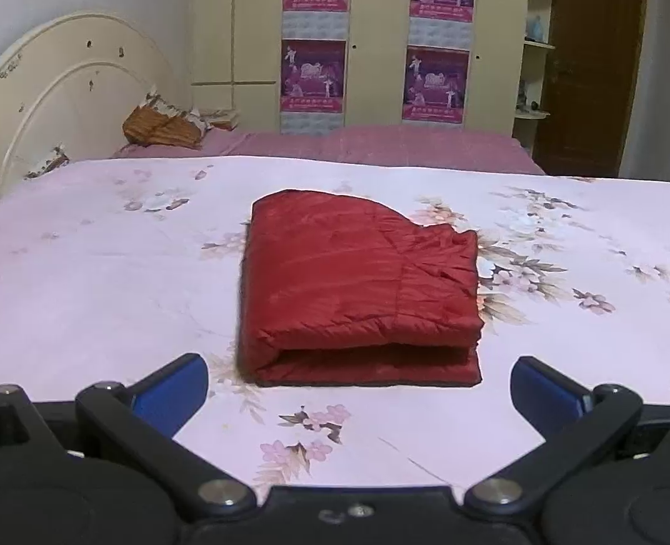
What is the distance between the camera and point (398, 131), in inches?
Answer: Close to 84.3 inches.
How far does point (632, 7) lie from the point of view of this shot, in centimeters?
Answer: Somewhere near 239.8 centimeters.
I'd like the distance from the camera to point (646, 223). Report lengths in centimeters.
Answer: Around 68.1 centimeters.
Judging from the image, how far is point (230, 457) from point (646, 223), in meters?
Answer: Just about 0.762 meters.
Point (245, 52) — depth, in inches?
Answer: Maybe 94.4 inches.
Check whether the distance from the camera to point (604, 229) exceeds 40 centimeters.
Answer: Yes
